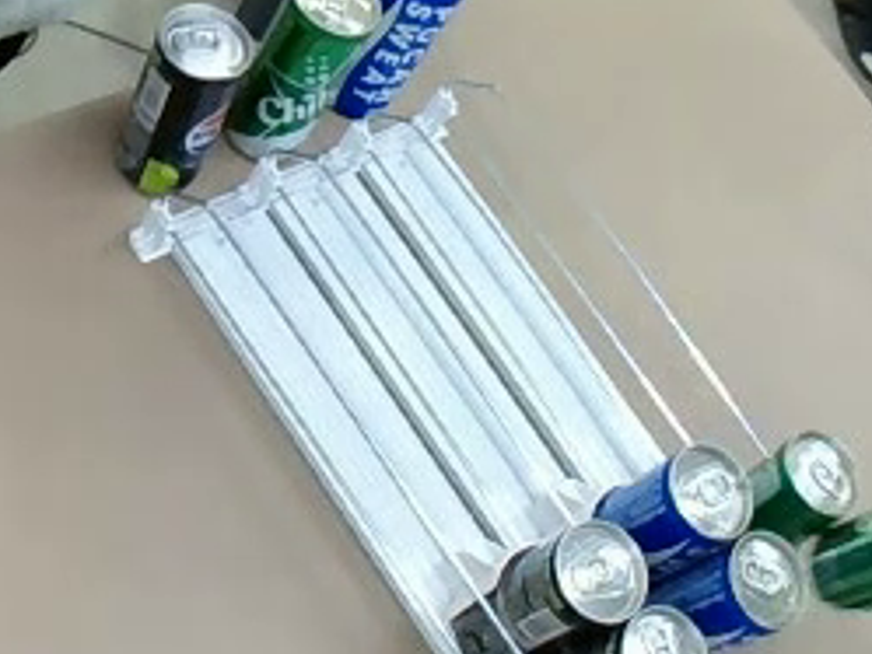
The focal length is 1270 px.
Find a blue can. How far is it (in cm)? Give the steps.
Position in the image: (684, 512)
Opposite edges: (656, 468), (705, 553)
Size in pixels = √((705 - 656)² + (553 - 468)²) = 98 px
Actual size ≈ 5.0 cm
Distance = focal length · actual size / size in pixels = 1270 · 5.0 / 98 = 64.8 cm
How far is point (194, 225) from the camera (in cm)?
73.1
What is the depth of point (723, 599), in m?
0.602
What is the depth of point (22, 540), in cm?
62.9
